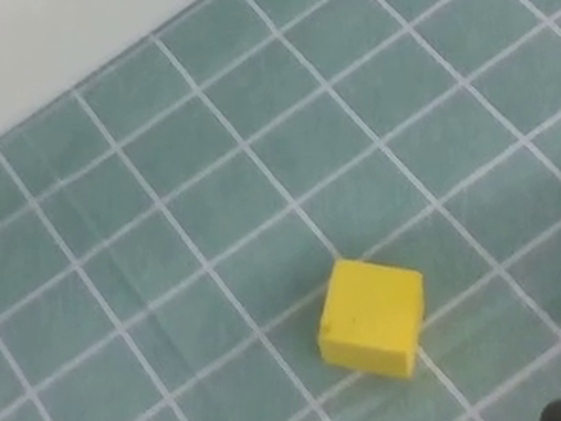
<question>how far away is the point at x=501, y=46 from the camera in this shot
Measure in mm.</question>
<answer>546 millimeters</answer>
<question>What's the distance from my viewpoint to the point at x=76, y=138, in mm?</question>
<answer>561 millimeters</answer>
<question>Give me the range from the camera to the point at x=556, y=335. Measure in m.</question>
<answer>0.479 meters</answer>
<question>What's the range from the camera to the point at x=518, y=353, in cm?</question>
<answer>47.8 centimeters</answer>
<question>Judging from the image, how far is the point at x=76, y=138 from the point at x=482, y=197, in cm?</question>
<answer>19.7 centimeters</answer>
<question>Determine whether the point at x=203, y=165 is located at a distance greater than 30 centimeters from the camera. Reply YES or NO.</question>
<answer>YES</answer>
